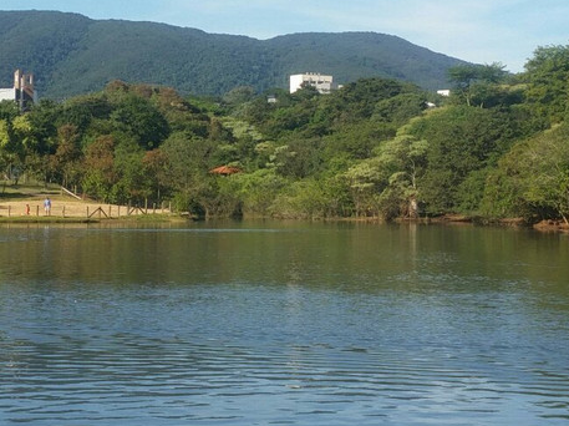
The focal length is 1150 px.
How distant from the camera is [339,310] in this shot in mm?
32866

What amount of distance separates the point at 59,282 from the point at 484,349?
1927 cm

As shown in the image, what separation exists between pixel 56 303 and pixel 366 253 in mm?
29321

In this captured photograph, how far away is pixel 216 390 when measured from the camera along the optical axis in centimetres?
2013

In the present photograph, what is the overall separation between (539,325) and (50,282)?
714 inches

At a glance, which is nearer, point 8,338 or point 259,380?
point 259,380

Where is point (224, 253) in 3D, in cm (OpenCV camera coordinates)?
(-310, 207, 5942)

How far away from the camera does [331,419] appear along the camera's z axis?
18.0 metres

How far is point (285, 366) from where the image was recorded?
898 inches

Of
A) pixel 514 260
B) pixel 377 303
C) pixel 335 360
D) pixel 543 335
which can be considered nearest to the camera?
pixel 335 360

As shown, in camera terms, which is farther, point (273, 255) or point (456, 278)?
point (273, 255)

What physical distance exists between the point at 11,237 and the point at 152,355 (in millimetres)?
54913

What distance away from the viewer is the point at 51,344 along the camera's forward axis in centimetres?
2495

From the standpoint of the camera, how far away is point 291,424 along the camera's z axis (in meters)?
17.5

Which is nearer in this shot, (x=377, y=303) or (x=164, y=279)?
(x=377, y=303)

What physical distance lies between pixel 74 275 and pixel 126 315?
534 inches

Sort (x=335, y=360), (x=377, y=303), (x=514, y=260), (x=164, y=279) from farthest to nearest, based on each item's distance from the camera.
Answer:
1. (x=514, y=260)
2. (x=164, y=279)
3. (x=377, y=303)
4. (x=335, y=360)

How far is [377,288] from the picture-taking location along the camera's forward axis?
40.0 metres

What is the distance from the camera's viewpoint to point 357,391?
20.4 metres

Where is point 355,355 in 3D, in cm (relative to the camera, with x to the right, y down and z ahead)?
(144, 294, 2456)

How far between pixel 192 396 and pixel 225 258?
35.9m

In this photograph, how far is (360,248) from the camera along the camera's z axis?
65606 millimetres

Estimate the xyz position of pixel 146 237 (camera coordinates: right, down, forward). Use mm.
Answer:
(-9502, 1691, 78741)
